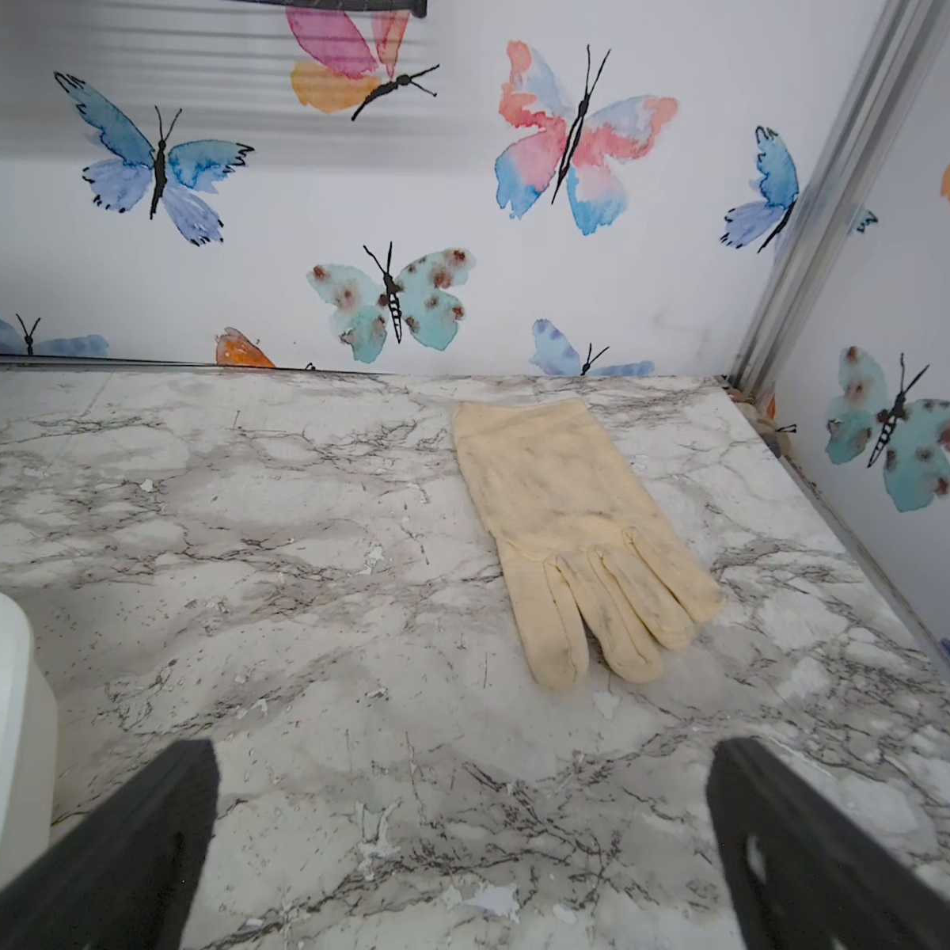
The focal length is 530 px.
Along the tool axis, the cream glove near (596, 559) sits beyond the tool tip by 228 mm.
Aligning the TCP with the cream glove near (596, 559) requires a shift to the right.
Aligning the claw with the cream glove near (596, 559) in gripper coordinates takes 94 mm to the right and 117 mm down.
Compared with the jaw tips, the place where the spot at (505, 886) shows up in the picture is lower.
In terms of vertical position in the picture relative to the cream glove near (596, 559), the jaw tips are further down.
